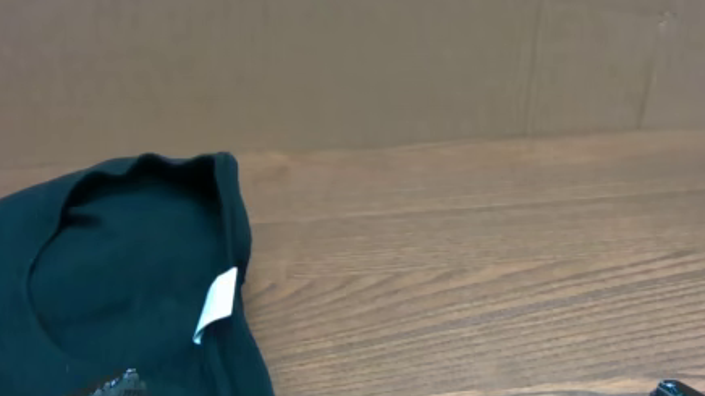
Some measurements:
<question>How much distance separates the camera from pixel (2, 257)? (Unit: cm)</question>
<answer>27 centimeters.</answer>
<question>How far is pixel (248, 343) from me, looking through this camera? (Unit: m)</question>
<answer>0.24 meters.</answer>
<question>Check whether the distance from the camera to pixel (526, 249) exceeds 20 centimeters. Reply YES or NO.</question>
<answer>YES.</answer>
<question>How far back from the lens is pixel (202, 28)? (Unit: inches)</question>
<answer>22 inches.</answer>
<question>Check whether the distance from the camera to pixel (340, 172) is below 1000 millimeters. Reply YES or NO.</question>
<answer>YES.</answer>
